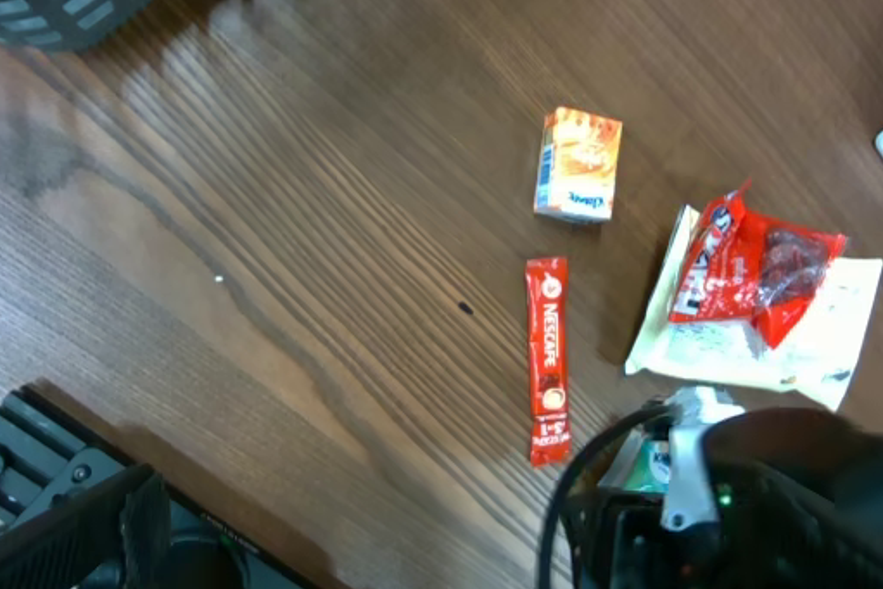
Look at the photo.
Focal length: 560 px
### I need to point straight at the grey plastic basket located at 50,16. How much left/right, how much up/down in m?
left 0.191 / up 0.075

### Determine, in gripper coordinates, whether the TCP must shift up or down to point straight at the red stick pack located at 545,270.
down

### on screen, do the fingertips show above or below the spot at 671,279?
below

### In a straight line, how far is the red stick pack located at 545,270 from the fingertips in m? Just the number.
0.330

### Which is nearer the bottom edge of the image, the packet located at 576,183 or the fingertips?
the fingertips

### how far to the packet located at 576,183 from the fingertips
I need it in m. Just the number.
0.335

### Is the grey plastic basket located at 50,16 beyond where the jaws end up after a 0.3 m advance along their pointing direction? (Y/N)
N

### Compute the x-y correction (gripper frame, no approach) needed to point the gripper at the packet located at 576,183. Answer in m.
right 0.090 / down 0.032

